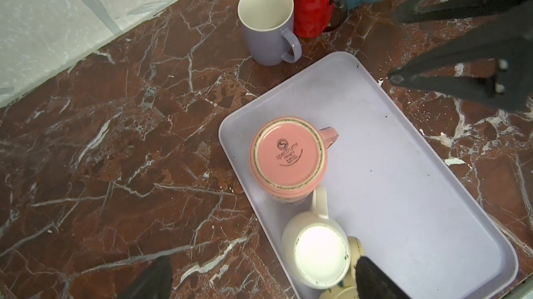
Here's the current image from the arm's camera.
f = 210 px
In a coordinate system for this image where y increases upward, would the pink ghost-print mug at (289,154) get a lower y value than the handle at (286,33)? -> yes
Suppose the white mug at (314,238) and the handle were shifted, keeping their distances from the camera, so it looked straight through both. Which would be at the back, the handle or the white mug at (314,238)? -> the handle
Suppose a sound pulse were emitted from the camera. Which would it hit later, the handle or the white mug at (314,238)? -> the handle
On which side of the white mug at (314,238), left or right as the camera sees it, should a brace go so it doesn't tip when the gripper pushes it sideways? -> right
